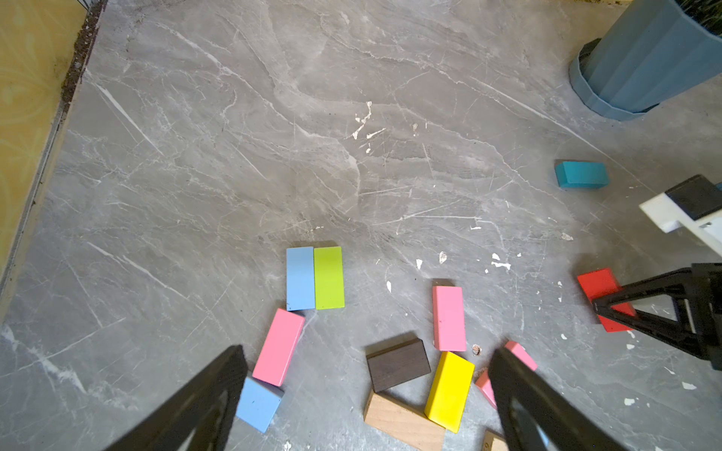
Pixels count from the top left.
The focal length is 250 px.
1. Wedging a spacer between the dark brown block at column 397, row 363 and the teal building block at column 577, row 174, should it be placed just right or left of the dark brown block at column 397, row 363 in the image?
right
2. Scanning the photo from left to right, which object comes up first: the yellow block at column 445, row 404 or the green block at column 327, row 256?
the green block
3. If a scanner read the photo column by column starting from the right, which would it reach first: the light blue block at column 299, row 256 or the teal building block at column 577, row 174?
the teal building block
